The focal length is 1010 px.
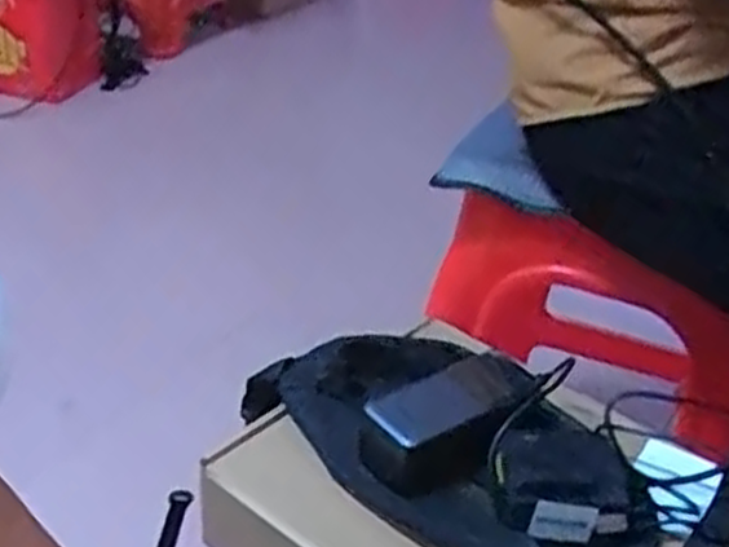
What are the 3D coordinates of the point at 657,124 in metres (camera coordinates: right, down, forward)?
(0.214, -0.108, 0.740)

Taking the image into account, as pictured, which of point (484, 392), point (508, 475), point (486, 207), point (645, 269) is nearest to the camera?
point (508, 475)

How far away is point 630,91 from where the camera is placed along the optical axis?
0.75 metres

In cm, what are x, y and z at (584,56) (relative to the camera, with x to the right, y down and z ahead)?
(17.0, -16.7, 78.2)

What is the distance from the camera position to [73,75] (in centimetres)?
218.3

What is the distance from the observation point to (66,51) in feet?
7.07

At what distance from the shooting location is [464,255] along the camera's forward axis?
3.326ft

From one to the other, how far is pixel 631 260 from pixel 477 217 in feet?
0.56

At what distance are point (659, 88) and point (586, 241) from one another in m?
0.18

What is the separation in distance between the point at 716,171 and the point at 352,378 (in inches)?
11.94

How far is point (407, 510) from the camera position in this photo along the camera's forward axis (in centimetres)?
66.8

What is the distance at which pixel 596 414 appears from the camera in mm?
781

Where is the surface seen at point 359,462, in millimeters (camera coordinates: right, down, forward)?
(-3, 131, 692)

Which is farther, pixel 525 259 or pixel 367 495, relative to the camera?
pixel 525 259

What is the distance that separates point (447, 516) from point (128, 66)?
2.00m

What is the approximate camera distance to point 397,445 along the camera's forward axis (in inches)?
26.63

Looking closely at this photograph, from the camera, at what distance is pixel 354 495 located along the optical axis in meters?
0.69

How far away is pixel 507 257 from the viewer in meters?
0.95

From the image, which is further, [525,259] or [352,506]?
[525,259]

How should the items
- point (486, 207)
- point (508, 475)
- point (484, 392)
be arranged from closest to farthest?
point (508, 475) < point (484, 392) < point (486, 207)

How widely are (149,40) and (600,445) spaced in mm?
1993

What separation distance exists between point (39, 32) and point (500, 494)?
1793 mm
